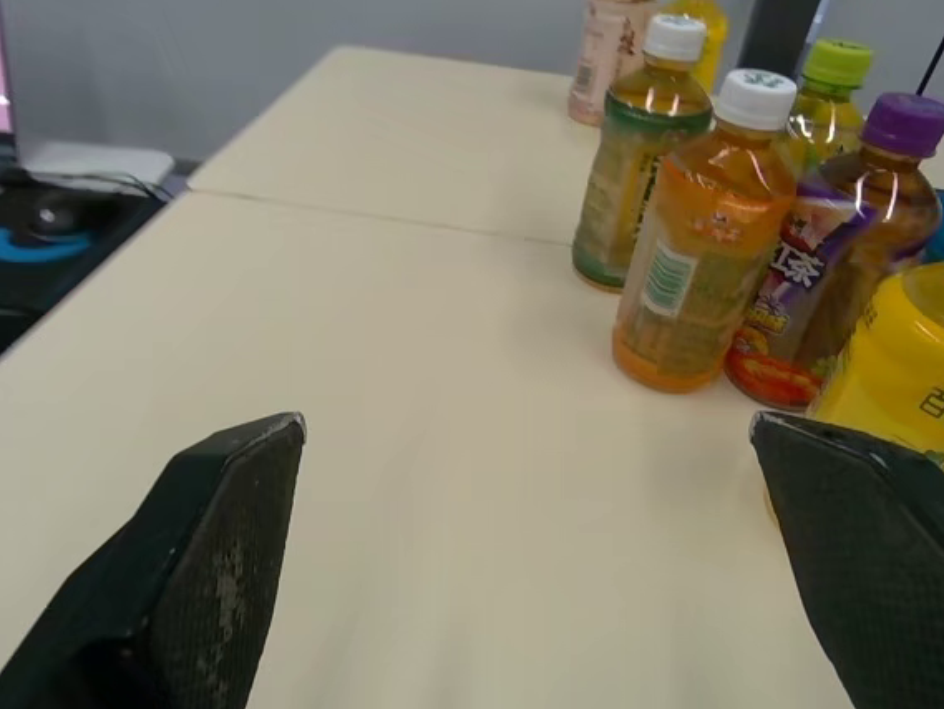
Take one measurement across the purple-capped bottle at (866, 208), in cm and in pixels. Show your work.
Real span ≈ 15.1 cm
Edge pixels: (752, 394), (933, 101)
Apparent span = √((933 − 752)² + (394 − 101)²) = 344 px
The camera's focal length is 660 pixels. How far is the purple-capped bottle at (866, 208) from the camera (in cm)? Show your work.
Distance = focal length × real span / apparent span = 660 × 15.1 / 344 = 29.0 cm
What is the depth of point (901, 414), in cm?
22.1
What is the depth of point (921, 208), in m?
0.27
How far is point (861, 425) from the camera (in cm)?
23.6
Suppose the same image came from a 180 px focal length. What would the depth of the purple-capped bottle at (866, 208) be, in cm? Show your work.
Distance = focal length × real span / apparent span = 180 × 15.1 / 344 = 7.9 cm
